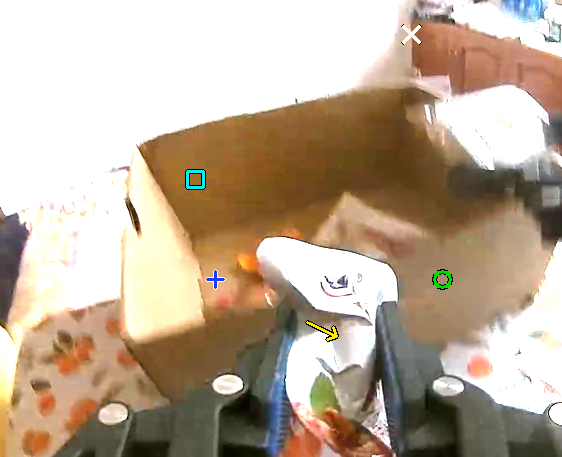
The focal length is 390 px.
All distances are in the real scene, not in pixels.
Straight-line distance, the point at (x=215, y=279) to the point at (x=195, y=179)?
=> 3.9 inches.
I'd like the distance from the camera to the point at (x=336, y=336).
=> 4.5 inches.
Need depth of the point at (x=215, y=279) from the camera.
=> 14.2 inches.
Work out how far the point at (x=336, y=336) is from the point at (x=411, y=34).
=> 91.9 inches.
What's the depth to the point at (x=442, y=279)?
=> 8.1 inches.
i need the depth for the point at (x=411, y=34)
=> 78.0 inches.
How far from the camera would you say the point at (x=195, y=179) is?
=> 14.8 inches.
